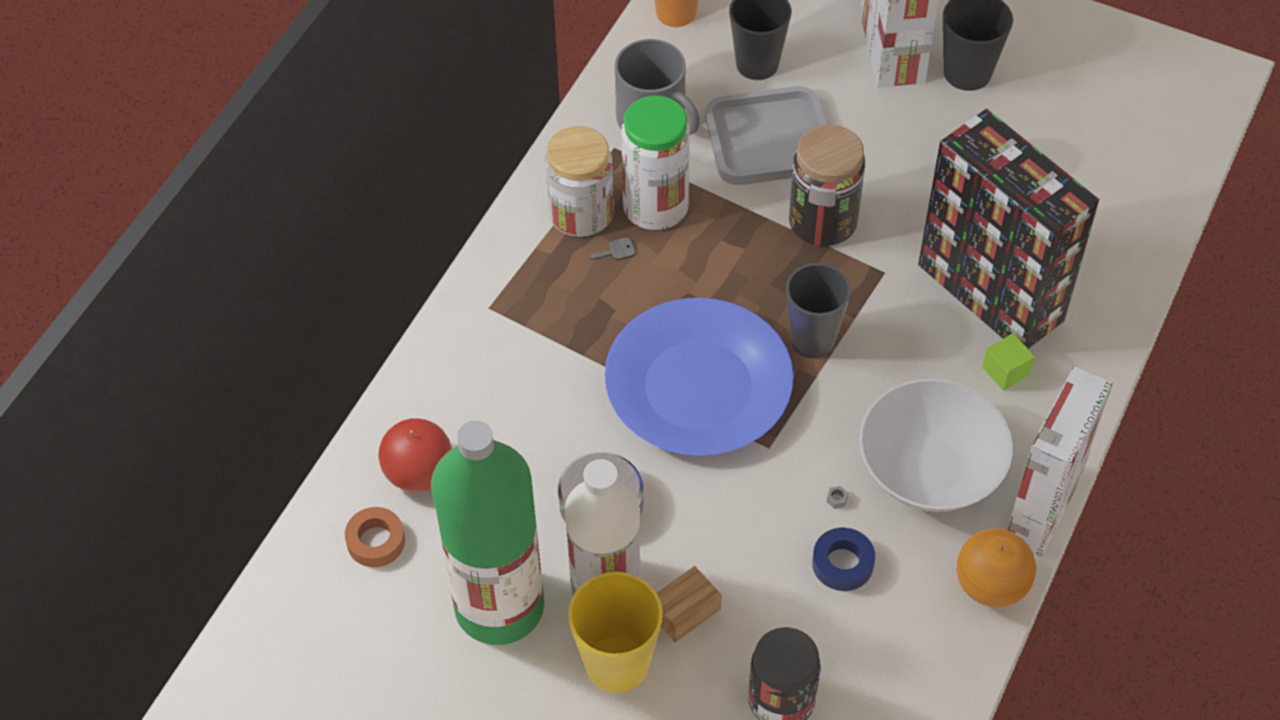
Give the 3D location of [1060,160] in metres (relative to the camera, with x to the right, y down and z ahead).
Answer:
(0.470, -0.223, 2.278)

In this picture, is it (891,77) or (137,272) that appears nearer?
(137,272)

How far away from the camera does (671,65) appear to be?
2290 millimetres

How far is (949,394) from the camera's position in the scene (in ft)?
6.77

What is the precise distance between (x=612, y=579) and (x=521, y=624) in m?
0.11

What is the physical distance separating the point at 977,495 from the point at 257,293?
0.89m

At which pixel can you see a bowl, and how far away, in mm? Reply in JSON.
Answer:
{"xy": [935, 444], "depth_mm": 2068}

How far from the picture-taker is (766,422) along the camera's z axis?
2064mm

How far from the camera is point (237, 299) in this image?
7.675 feet

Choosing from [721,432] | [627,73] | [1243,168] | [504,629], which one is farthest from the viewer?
[1243,168]

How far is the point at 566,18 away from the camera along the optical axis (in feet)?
11.99

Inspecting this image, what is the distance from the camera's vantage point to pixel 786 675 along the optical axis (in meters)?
1.83

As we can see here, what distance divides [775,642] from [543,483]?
32.8 centimetres

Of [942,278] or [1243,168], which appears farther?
[1243,168]

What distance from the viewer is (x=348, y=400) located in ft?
9.05

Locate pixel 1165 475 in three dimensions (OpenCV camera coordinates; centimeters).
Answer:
(80.4, 17.7, 311.8)

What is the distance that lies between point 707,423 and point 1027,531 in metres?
0.34

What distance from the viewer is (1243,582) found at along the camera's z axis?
9.892 ft
